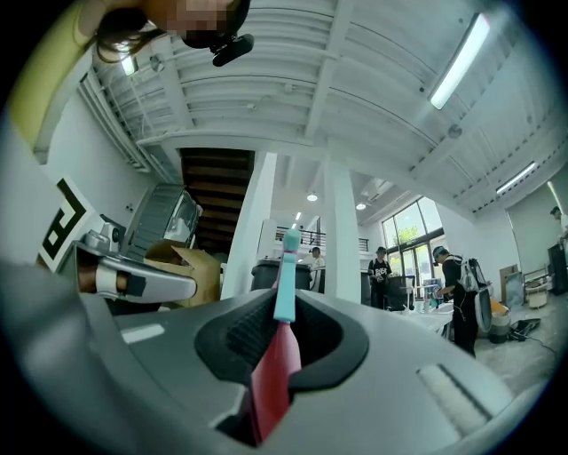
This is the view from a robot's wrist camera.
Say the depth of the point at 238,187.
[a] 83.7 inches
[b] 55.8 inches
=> a
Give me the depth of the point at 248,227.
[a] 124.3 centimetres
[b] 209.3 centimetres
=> a
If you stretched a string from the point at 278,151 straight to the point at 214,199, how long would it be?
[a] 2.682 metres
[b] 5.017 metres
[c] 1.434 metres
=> c
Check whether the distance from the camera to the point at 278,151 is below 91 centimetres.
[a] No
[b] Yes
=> a
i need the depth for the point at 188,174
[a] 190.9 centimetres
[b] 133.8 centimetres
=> a
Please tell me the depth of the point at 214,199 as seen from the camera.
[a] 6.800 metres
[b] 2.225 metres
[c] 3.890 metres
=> b
